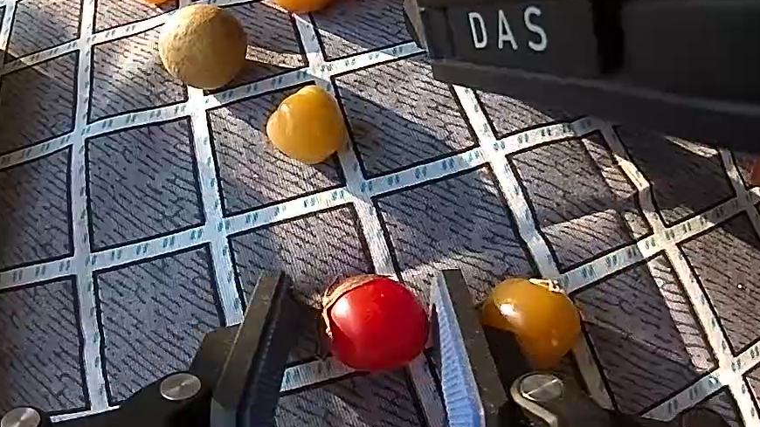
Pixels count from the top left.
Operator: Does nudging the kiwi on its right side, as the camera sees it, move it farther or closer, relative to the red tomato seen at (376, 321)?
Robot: farther
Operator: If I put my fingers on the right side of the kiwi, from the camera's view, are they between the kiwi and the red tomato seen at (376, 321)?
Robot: yes
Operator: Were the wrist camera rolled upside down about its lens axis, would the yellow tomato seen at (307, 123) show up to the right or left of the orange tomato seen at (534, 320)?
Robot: right
